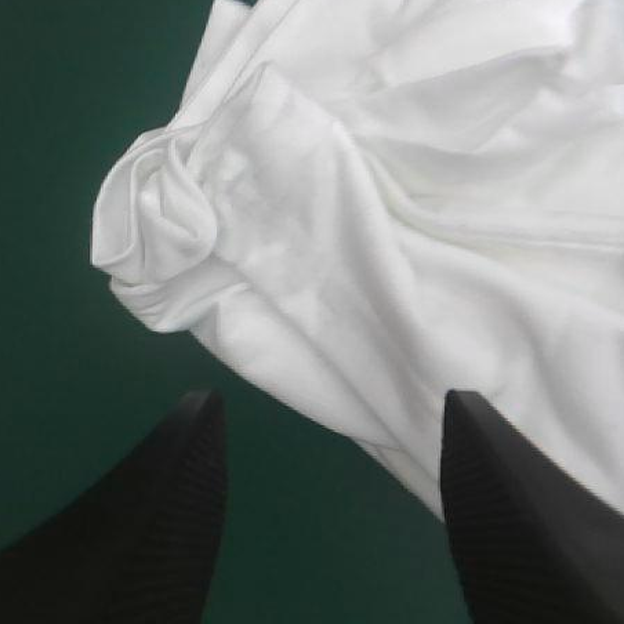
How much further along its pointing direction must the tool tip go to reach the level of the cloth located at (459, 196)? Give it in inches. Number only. 4.0
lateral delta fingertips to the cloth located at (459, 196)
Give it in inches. right: 1.6
